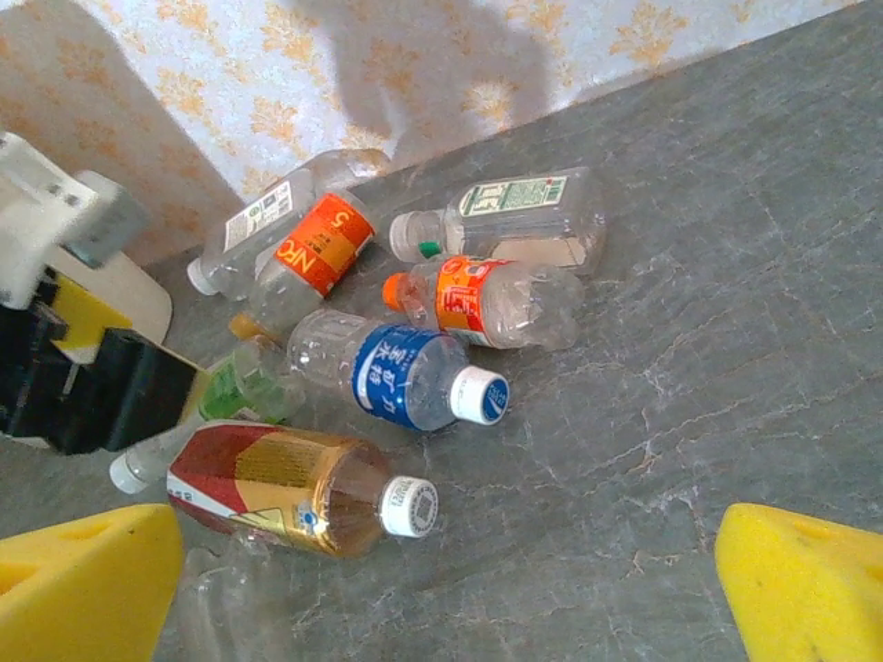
To close up the space between the gripper and the white cap located at column 409, row 504, which way should the gripper move sideways?
left
When the blue-labelled bottle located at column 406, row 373 is moved to the white cap located at column 409, row 504, is the motion up or down in the image?
down
The gripper won't move. Which way, right or left in this image, does the blue-labelled bottle have to travel to get in line with it?
right
